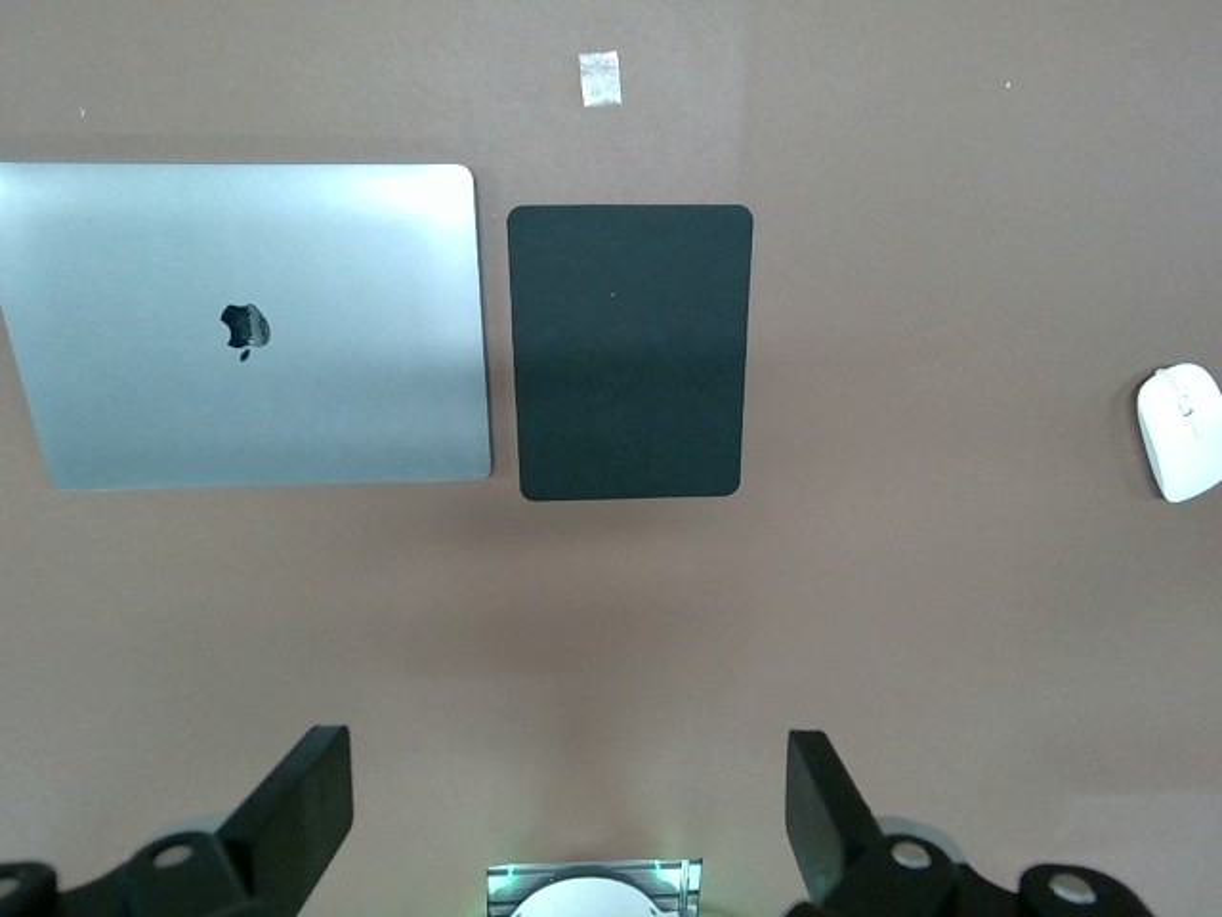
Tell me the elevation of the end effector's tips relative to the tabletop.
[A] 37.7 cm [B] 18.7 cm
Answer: A
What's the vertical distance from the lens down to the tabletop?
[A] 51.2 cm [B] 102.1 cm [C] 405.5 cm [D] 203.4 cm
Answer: A
